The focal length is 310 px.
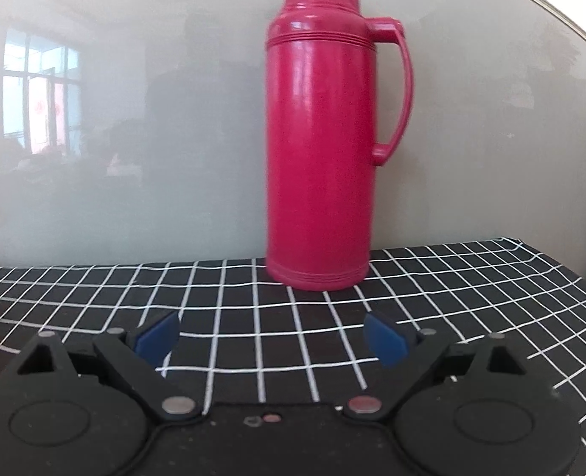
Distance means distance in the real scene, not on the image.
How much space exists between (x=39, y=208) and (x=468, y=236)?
28.48 inches

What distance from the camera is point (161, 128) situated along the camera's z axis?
1.237ft

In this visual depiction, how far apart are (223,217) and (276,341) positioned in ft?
0.714

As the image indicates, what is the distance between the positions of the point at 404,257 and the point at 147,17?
497 mm

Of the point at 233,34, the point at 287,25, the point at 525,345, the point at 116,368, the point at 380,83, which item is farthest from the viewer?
the point at 380,83

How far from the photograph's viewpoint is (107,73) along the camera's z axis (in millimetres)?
336

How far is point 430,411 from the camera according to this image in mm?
52

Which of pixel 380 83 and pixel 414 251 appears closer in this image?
pixel 380 83

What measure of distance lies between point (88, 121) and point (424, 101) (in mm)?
492

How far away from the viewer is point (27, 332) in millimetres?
230

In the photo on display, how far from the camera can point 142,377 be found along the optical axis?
0.203 ft

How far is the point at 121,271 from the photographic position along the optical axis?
37.2 cm

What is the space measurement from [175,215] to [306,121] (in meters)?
0.226

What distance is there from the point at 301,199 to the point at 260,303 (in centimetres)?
11.8

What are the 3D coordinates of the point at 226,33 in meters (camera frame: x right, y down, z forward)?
(-0.083, -0.272, 0.349)

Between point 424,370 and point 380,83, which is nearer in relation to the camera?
point 424,370

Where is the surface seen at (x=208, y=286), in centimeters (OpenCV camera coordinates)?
(-9.7, 5.6, 35.3)

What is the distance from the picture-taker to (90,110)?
0.348 m

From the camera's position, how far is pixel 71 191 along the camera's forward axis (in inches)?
14.87

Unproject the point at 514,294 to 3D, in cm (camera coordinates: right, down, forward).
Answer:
(28.5, 7.0, 32.8)

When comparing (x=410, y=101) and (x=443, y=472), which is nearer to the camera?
(x=443, y=472)

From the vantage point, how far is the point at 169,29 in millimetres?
333

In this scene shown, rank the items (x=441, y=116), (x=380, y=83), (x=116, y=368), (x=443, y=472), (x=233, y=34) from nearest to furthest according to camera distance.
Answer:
(x=443, y=472) → (x=116, y=368) → (x=233, y=34) → (x=380, y=83) → (x=441, y=116)
